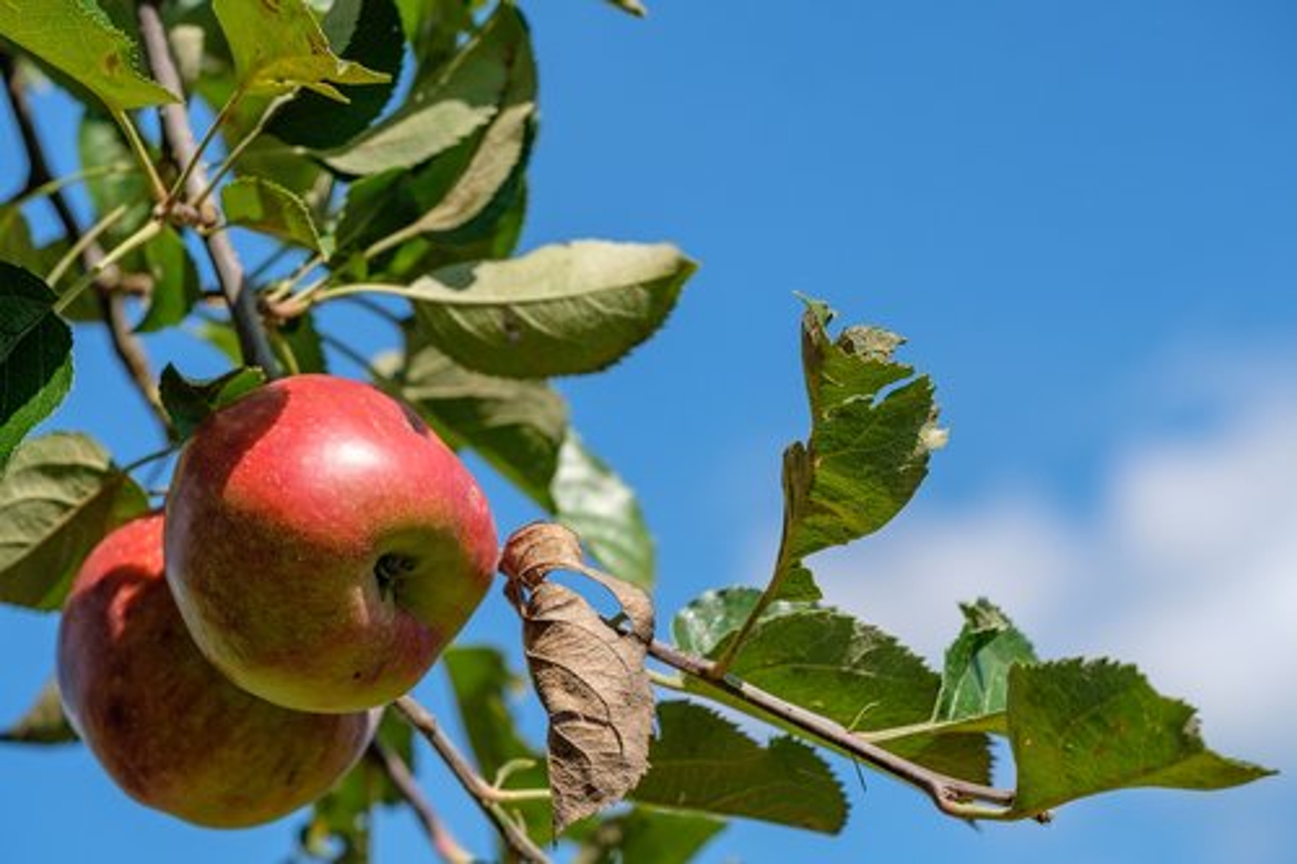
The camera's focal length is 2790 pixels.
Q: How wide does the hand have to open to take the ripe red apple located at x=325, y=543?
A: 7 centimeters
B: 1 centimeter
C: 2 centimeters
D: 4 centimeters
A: A
